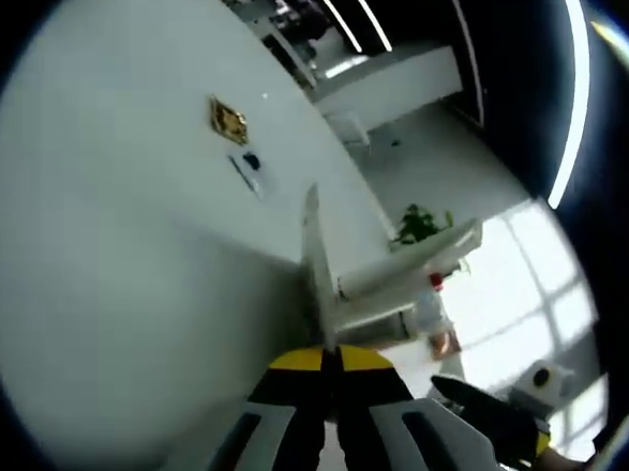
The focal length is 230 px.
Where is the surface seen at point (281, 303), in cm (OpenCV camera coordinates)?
(-2.8, 5.7, 18.5)

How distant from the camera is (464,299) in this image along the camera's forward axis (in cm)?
194.8

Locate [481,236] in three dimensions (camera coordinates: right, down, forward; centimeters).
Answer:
(16.4, -0.1, 18.0)

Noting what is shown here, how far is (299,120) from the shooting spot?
54.9 centimetres

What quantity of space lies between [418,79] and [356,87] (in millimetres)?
850

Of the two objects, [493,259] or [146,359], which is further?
[493,259]

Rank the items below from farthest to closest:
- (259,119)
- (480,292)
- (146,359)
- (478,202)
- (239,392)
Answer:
(478,202) > (480,292) > (259,119) > (239,392) > (146,359)

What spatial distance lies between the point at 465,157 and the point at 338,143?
8.246 ft

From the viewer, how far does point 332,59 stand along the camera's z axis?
3938 mm

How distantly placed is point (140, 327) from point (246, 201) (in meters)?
0.151

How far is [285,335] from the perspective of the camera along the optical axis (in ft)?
0.554

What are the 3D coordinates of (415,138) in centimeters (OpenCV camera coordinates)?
(152.2, -150.3, 302.7)

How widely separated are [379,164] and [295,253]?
3.281m

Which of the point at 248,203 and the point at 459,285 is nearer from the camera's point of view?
the point at 248,203

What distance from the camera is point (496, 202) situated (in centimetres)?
205.9

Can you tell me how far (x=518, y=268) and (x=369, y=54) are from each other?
519.8 cm

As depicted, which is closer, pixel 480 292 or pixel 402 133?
pixel 480 292

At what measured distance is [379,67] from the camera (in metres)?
2.156

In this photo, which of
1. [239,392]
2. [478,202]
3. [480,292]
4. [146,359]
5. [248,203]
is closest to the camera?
[146,359]

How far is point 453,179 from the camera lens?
2.481 meters

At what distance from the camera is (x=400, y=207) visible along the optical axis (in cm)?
276.3

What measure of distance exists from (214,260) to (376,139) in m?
3.765

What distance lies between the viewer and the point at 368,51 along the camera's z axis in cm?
389.5
